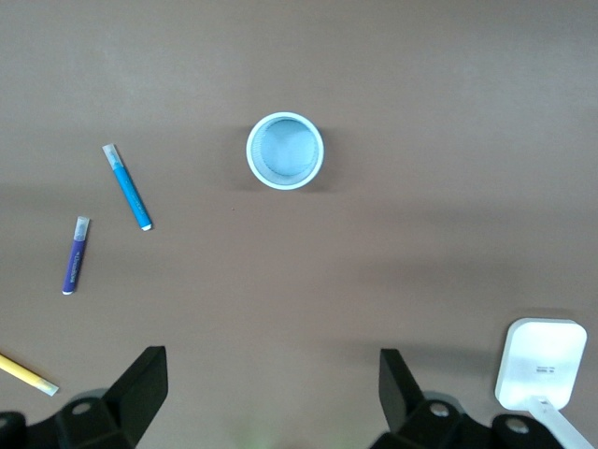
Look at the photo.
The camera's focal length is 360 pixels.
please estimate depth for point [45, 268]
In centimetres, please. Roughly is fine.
Approximately 57 centimetres.
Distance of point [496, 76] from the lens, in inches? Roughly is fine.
Roughly 19 inches from the viewpoint.
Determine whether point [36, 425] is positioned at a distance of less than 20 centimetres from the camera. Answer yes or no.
Yes.
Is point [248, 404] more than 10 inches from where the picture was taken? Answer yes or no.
Yes.
